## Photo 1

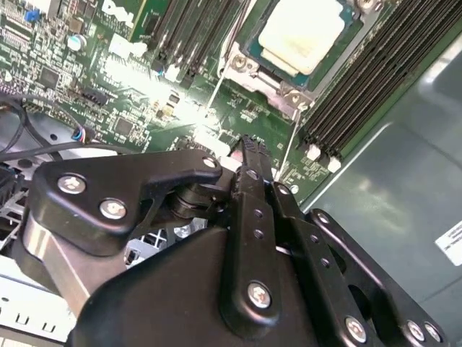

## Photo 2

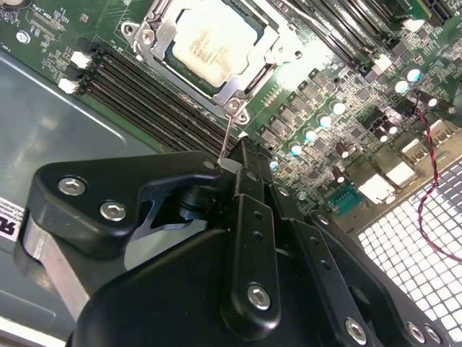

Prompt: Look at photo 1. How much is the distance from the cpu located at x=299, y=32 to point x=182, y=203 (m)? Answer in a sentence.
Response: It comes to 0.134 m.

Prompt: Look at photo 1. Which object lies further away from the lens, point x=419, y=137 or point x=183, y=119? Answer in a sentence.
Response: My answer is point x=183, y=119.

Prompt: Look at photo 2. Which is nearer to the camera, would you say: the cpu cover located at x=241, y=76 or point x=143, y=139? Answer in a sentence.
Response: The nearer one is the cpu cover located at x=241, y=76.

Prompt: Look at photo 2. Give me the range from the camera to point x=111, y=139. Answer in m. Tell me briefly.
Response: 0.209 m from the camera.

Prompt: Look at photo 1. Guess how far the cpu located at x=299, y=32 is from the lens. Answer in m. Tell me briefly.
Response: Depth: 0.176 m.

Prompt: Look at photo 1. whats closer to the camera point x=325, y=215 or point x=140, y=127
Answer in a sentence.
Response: That's point x=325, y=215.

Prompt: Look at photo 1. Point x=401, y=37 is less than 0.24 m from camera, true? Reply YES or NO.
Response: YES.

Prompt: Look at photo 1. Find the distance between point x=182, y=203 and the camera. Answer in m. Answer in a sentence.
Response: The camera is 0.108 m from point x=182, y=203.

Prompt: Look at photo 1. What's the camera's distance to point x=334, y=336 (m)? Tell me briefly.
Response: Maybe 0.063 m.

